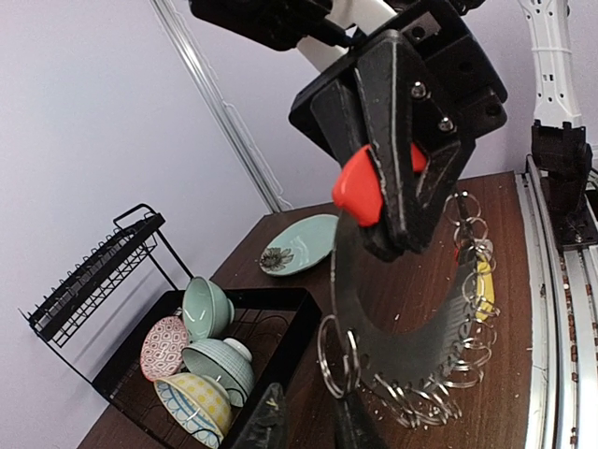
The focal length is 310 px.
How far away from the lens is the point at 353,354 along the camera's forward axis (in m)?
0.078

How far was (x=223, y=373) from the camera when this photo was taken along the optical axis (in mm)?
391

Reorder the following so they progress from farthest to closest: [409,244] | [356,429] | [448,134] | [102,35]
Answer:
[102,35], [448,134], [409,244], [356,429]

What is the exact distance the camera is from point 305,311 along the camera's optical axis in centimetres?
41.7

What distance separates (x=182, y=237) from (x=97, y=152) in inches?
11.53

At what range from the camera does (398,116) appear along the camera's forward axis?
0.098 meters

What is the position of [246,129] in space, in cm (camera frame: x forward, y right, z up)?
(86.8, -18.0, 30.2)

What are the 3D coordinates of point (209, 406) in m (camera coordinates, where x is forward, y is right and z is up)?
(0.301, -0.109, -0.191)

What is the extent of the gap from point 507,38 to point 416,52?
53.6cm

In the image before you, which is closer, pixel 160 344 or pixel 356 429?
pixel 356 429

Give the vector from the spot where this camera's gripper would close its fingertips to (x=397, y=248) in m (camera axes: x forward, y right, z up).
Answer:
(0.006, 0.028, 0.048)

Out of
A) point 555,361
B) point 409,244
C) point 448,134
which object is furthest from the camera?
point 555,361

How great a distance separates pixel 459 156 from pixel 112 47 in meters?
0.843

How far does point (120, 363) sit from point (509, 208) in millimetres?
802

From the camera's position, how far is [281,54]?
67.6 centimetres

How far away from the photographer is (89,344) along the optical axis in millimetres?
512

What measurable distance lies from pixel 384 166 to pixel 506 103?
59.0 cm

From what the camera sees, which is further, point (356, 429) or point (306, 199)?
point (306, 199)

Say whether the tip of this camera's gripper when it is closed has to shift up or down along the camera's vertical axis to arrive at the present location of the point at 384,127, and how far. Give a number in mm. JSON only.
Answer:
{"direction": "up", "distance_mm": 88}

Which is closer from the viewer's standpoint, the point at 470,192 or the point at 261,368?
the point at 261,368

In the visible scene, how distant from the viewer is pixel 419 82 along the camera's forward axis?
0.353ft

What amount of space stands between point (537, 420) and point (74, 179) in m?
0.827

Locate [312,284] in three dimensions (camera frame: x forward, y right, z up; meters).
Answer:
(0.558, 0.008, -0.091)

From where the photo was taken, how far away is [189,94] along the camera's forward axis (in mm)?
775

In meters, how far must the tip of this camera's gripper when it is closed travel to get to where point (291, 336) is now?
0.305

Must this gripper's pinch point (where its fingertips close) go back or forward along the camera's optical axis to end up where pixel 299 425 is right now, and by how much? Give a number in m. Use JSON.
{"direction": "back", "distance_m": 0.026}

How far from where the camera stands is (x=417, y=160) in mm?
127
